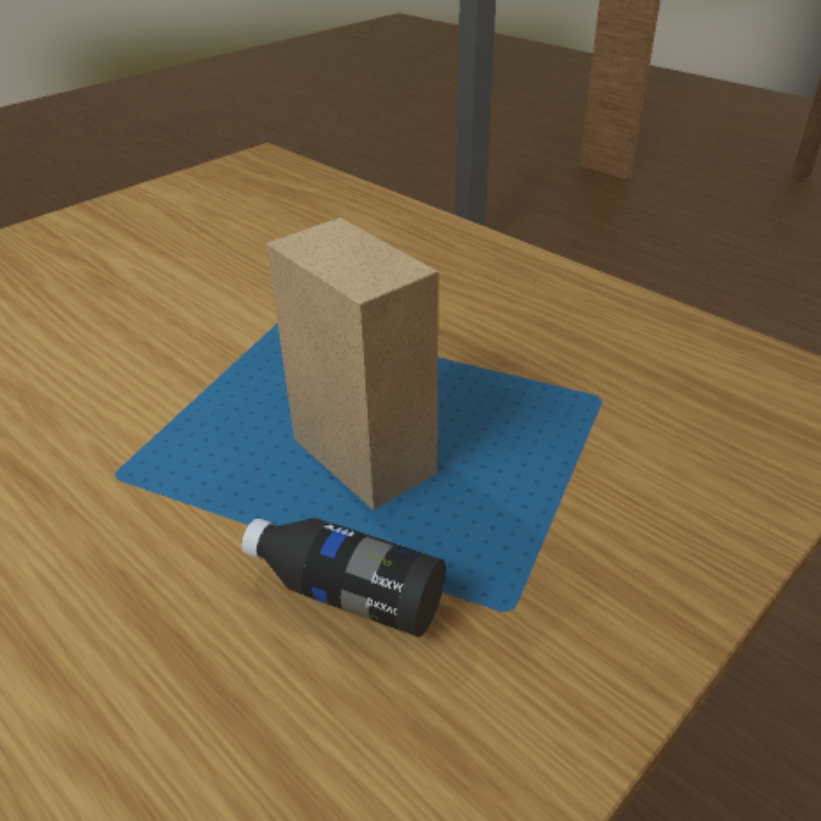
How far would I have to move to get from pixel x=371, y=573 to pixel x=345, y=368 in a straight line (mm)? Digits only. 161
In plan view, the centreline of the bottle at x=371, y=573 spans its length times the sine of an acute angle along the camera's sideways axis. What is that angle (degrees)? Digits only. 65
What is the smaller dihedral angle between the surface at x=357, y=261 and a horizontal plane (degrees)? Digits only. 0
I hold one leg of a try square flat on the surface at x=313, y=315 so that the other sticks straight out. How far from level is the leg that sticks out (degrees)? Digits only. 0
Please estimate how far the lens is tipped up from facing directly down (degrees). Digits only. 52
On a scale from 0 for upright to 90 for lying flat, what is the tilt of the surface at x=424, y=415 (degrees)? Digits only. 0
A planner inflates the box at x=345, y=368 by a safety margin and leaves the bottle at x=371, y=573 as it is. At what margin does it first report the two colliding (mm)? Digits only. 58
